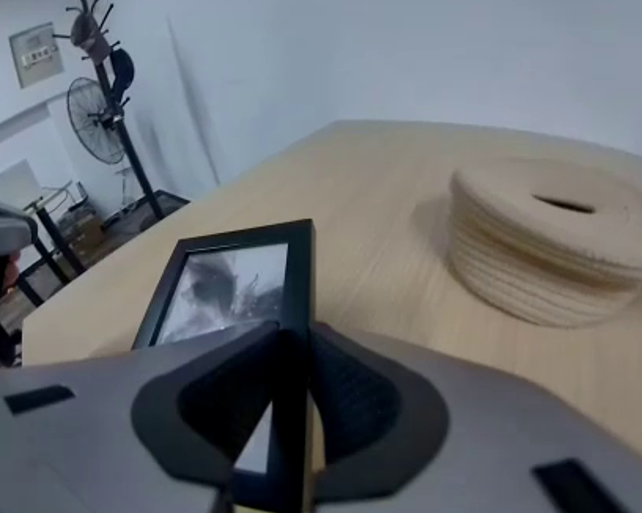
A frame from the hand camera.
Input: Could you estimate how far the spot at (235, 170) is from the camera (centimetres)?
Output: 134.7 centimeters.
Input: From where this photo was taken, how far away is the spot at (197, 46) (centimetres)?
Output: 83.7 centimeters.
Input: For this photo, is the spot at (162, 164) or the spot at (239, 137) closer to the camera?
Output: The spot at (239, 137).
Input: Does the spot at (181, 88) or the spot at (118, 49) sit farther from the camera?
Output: The spot at (181, 88).
